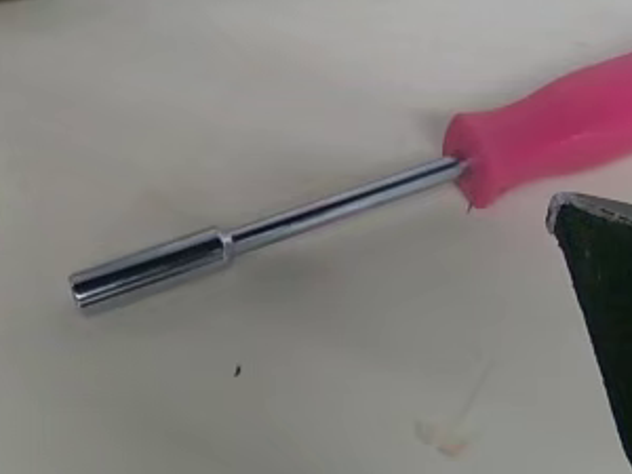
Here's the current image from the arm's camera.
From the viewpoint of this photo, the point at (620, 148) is 0.197 m away.
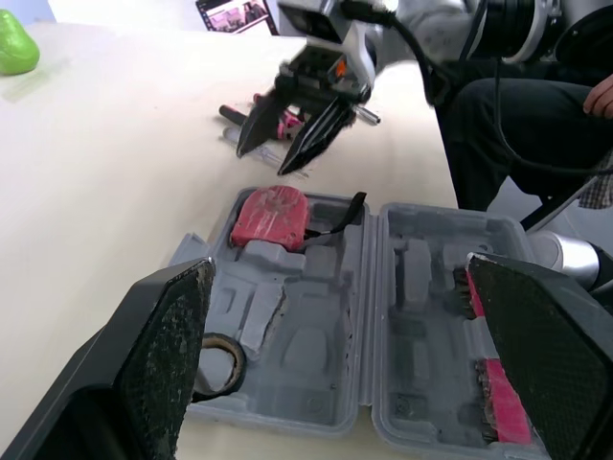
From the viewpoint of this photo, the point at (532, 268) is 0.081 m away.
